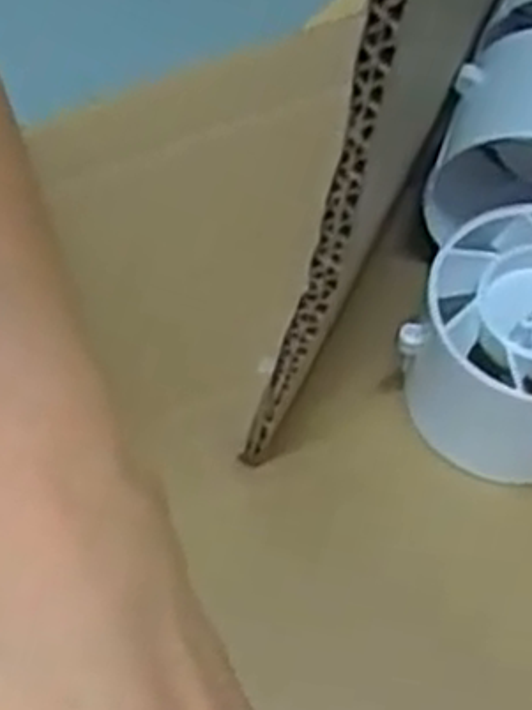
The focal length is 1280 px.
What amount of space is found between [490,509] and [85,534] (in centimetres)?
11.0

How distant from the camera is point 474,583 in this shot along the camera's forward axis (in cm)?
27.0

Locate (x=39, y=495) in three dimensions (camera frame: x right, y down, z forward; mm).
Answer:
(-36, 23, 204)

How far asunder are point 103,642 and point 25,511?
0.028 metres

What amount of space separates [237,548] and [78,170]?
0.368 ft

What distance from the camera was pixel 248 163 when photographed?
0.328 metres

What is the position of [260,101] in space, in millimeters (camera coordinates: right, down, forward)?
(-1, -63, 328)

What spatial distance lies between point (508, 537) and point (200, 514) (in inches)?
2.63

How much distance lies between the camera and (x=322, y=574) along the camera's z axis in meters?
0.271

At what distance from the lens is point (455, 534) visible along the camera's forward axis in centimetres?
27.5

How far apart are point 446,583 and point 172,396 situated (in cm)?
7.5

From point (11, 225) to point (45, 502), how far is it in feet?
0.229

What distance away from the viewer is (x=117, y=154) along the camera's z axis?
32.9 cm

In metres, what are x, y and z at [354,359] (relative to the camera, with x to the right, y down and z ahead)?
(0.020, 0.001, 0.292)

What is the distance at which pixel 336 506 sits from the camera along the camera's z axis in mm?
277

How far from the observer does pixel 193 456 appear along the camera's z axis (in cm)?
28.3

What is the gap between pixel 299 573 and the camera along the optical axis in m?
0.270

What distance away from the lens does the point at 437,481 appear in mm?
279
